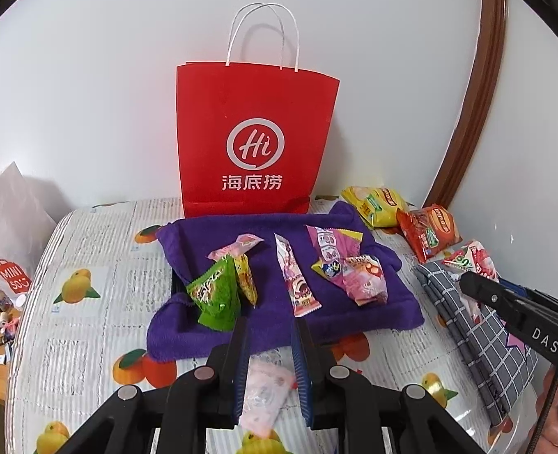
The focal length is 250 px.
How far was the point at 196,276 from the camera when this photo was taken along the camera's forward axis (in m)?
0.34

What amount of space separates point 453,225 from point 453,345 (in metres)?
0.31

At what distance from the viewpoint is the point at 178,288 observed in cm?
29.0

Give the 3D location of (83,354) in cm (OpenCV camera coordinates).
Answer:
(-24.5, 14.9, 21.4)

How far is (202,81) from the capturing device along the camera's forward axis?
0.28m

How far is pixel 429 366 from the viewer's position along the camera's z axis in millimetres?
280

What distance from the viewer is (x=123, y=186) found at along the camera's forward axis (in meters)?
0.45

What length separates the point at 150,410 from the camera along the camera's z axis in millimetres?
53

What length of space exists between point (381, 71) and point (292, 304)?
1.621 ft

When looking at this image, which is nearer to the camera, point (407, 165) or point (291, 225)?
point (291, 225)

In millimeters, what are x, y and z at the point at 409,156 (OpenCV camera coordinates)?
(344, -197, 594)

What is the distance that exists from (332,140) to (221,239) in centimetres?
31.9

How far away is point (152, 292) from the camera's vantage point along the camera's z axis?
31.1cm

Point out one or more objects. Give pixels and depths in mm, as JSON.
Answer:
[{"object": "long pink stick", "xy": [295, 281], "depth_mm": 333}, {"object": "red bag", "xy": [253, 140], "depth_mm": 351}, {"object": "purple towel", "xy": [356, 316], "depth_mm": 296}, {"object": "green pack", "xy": [214, 298], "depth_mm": 254}, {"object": "pale pink packet", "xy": [264, 394], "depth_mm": 233}]

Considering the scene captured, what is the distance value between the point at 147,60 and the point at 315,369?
1.578ft

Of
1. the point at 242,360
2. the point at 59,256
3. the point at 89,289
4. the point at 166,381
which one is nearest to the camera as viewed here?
the point at 242,360

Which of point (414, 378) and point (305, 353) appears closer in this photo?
point (305, 353)

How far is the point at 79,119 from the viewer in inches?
13.12
